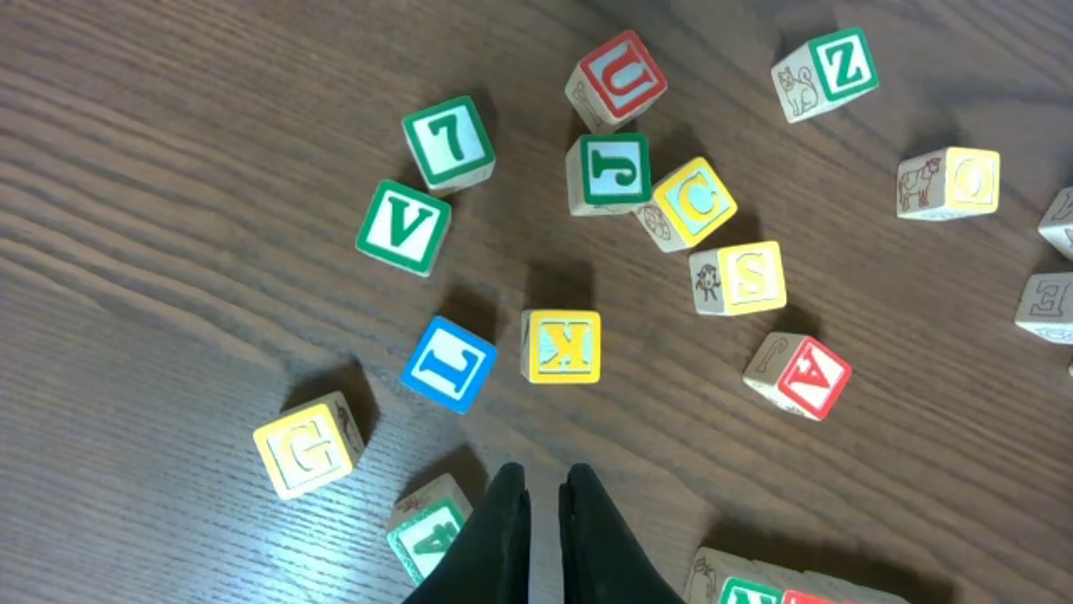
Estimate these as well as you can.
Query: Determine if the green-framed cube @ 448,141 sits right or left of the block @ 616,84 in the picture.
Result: left
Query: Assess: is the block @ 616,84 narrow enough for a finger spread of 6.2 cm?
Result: yep
